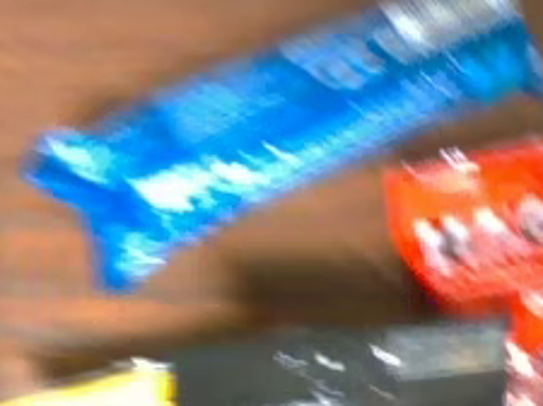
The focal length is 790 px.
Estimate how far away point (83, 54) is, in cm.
28.6
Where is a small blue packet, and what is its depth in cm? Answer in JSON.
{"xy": [310, 105], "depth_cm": 25.9}
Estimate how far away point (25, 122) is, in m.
0.283
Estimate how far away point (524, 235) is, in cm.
28.1
